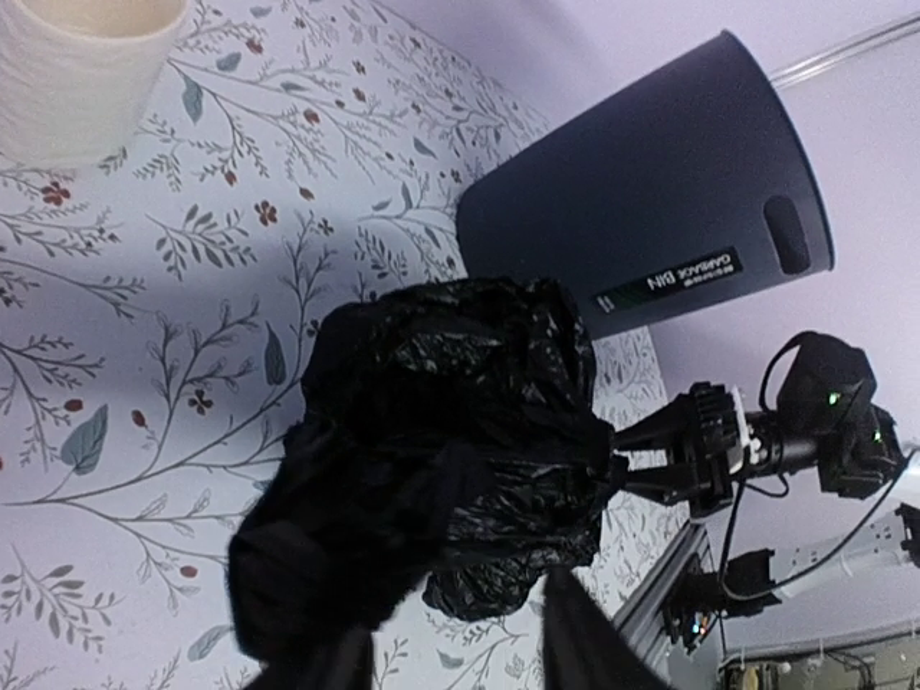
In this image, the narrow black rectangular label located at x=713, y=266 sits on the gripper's right.
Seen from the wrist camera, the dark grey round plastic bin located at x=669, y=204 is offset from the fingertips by 14.7 cm to the right.
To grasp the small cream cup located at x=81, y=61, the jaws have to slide left.
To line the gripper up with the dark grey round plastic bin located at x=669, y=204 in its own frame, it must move 3.7 cm up.
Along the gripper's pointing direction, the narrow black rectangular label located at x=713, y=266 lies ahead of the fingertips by 24.8 cm.
